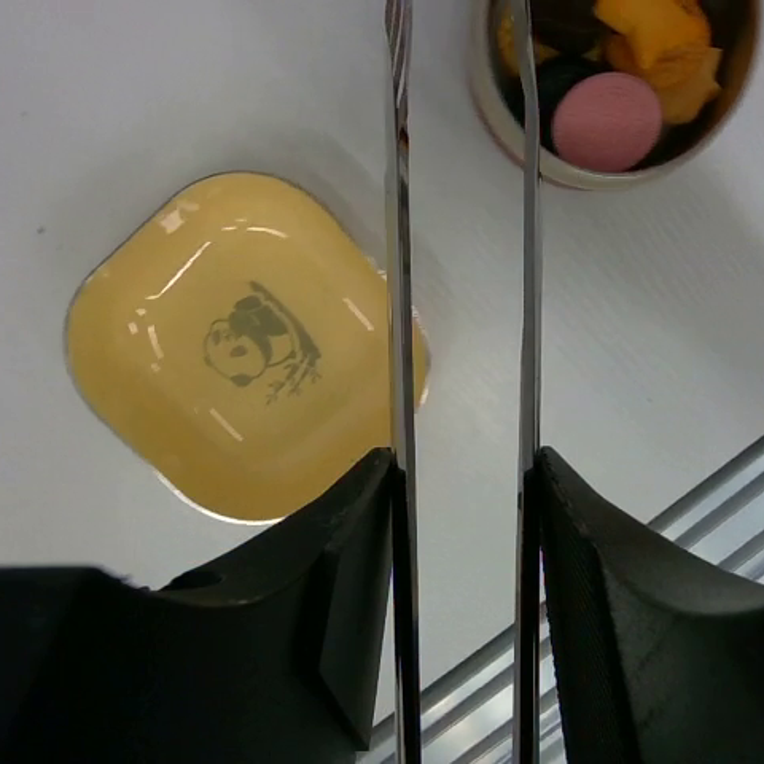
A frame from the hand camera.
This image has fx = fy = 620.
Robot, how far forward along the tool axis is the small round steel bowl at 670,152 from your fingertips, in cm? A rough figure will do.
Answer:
Around 16 cm forward.
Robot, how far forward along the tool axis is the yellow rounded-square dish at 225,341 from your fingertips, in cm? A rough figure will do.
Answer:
Around 13 cm forward.
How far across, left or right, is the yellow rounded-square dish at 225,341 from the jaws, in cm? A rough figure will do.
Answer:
About 12 cm to the left.
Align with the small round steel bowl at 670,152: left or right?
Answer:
Should be right.
